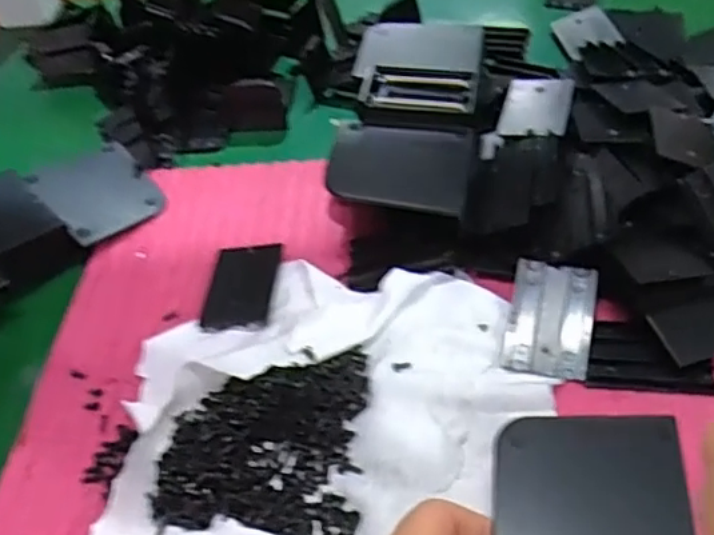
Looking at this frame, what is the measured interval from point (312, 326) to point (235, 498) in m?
0.088

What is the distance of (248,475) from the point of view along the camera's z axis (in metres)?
0.313

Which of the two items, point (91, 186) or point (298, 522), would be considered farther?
point (91, 186)

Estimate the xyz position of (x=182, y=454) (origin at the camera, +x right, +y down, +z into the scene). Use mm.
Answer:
(-73, 78, 323)

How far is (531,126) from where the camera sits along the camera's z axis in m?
0.420

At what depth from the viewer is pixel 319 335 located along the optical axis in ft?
1.158

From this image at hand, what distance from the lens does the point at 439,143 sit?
1.267 ft

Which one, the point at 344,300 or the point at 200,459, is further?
the point at 344,300

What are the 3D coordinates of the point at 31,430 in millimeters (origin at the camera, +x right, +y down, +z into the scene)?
(-147, 74, 355)

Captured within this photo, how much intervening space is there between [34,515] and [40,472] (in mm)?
21

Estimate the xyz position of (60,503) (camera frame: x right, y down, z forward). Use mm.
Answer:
(-123, 98, 324)

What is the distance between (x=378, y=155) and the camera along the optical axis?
1.273 feet

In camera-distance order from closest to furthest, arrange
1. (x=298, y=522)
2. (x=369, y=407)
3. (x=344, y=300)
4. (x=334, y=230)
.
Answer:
1. (x=298, y=522)
2. (x=369, y=407)
3. (x=344, y=300)
4. (x=334, y=230)

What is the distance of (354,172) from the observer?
0.387m

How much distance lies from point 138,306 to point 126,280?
0.073 ft

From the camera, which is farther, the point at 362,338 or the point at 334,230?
the point at 334,230

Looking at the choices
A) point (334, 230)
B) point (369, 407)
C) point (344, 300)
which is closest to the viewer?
point (369, 407)

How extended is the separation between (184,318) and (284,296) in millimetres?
53

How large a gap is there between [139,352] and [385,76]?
7.65 inches

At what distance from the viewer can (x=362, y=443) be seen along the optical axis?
321 mm

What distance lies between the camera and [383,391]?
33.3 centimetres

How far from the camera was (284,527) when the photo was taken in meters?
0.299

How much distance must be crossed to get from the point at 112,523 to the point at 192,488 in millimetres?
32
